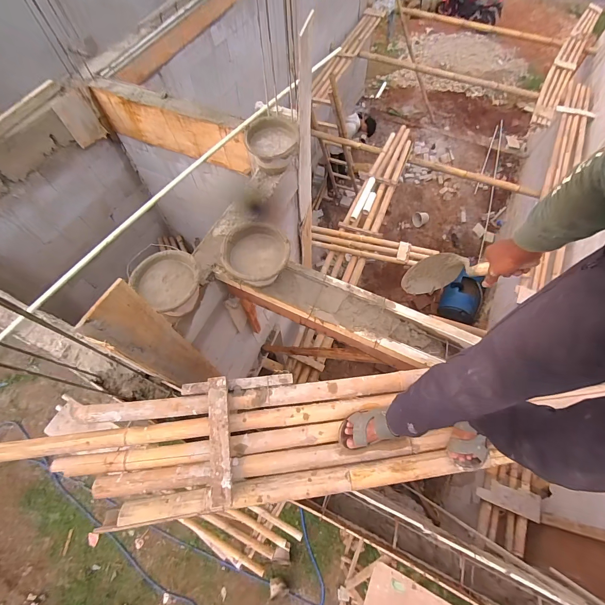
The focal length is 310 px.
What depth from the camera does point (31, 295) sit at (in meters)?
2.034

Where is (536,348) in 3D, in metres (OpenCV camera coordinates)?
(0.350, 0.068, 0.469)

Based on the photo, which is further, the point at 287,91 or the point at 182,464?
the point at 287,91

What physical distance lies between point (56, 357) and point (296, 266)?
38.77 inches

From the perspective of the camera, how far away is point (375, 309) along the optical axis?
48.75 inches

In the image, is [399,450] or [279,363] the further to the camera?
[279,363]

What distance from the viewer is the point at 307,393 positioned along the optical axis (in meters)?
1.045

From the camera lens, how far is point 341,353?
173.5 centimetres

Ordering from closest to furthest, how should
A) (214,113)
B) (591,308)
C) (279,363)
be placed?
1. (591,308)
2. (214,113)
3. (279,363)

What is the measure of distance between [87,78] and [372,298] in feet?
7.804

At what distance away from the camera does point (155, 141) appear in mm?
2188

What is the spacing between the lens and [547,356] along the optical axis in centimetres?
46.2

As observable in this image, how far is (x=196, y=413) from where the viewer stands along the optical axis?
3.424ft

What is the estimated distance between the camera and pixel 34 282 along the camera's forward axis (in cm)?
206.7

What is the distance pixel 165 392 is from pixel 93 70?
7.558 feet

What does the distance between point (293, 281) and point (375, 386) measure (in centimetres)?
52.1

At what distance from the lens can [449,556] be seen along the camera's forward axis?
3.268 ft

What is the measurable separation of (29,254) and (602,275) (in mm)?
2756

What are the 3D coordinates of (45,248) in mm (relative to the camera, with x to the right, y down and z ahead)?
(-1773, -374, 2157)

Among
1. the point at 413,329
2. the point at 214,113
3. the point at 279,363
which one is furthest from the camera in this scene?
the point at 279,363

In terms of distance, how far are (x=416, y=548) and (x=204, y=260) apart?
129.1 cm

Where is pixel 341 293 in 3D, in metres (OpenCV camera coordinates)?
(0.159, -0.037, 1.279)

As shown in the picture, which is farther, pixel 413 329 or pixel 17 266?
pixel 17 266
